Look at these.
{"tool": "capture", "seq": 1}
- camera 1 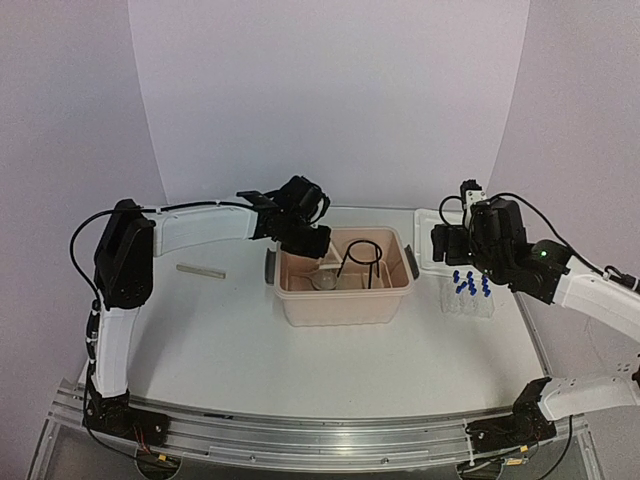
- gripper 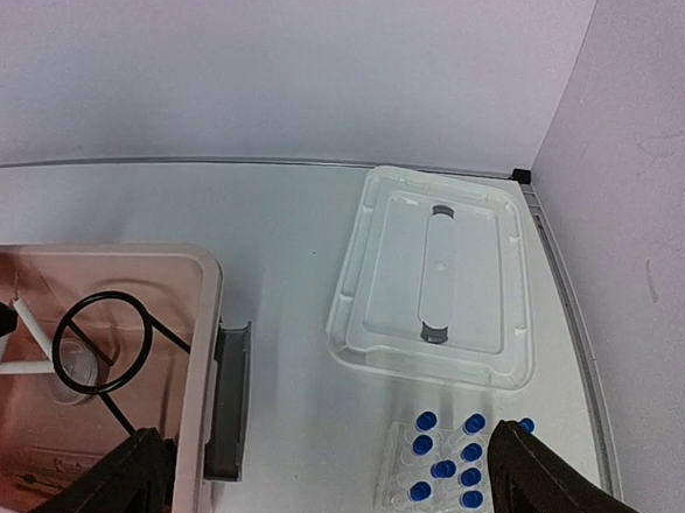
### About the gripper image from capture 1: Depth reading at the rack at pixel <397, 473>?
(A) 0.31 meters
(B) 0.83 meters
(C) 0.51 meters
A

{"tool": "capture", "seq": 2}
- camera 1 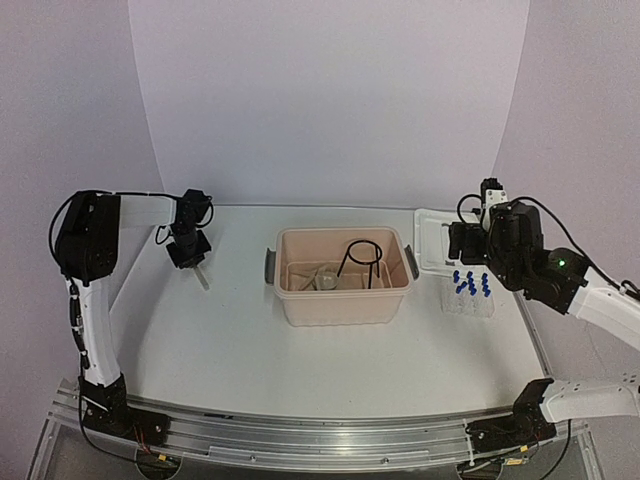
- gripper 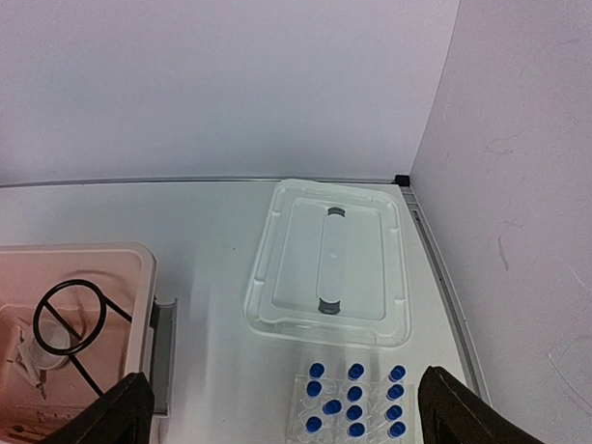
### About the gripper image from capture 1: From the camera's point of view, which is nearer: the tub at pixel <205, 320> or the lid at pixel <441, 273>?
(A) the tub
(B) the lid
A

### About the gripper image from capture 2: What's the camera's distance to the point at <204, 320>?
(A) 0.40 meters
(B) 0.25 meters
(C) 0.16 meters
A

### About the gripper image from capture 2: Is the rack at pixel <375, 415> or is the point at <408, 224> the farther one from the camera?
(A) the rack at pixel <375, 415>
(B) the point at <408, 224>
B

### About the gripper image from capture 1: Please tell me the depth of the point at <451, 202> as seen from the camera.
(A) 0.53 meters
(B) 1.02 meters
A

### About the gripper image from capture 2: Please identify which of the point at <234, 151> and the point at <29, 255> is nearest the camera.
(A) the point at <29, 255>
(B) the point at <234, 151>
A

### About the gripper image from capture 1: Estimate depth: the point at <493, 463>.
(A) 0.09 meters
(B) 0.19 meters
A

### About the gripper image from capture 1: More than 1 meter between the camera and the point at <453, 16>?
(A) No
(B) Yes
A

